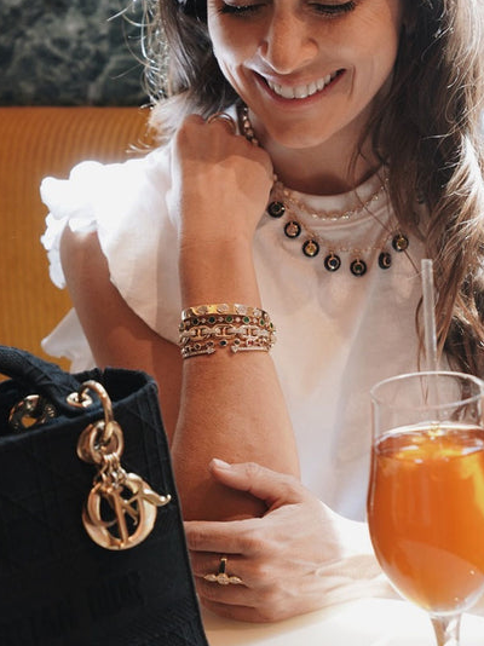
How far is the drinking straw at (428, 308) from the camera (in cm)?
111.6
